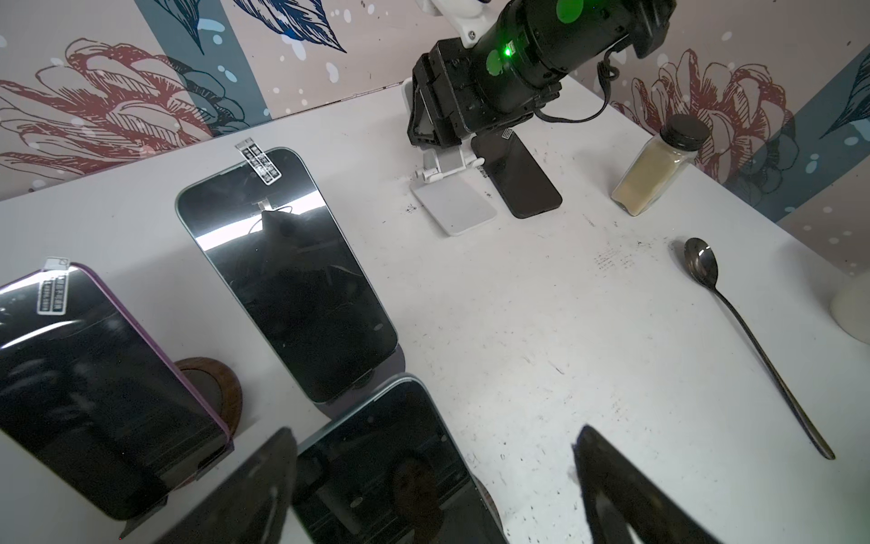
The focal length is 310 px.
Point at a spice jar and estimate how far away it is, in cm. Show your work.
Location: (659, 165)
Edge pixels: (642, 147), (677, 177)
Span in pixels = √((677 − 642)² + (177 − 147)²) = 46 px
Physical span ≈ 4.9 cm
Depth = focal length × physical span ÷ span in pixels = 310 × 4.9 ÷ 46 = 33.0 cm
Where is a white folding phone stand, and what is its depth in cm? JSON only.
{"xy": [454, 206], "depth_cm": 38.5}
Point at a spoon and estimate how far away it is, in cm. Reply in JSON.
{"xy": [754, 340], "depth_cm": 30.9}
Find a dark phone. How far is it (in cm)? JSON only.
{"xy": [392, 461], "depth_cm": 14.1}
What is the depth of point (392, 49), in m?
0.521
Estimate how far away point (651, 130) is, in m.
0.558
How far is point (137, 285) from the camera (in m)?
0.311
